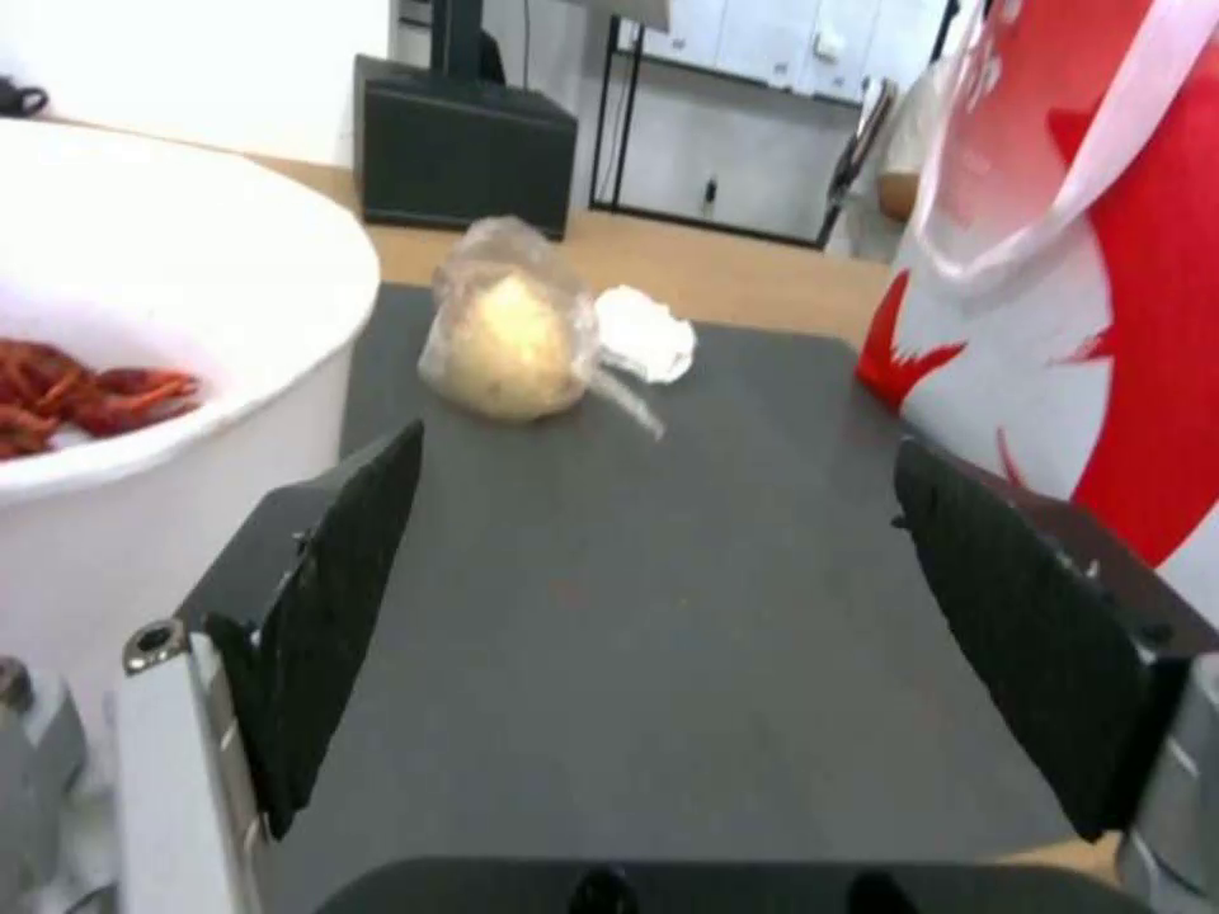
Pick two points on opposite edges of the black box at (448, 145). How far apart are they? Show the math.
Physical span ≈ 20.3 cm
Opposite edges: (354, 138), (573, 156)
Apparent span = √((573 − 354)² + (156 − 138)²) = 220 px
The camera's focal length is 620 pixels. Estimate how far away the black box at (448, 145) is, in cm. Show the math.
Distance from the camera = focal length × physical span / apparent span = 620 × 20.3 / 220 = 57.2 cm
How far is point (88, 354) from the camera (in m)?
0.287
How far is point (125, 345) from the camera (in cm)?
29.2
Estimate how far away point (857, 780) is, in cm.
23.6
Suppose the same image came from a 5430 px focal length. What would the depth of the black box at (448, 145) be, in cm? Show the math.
Distance from the camera = focal length × physical span / apparent span = 5430 × 20.3 / 220 = 501.0 cm
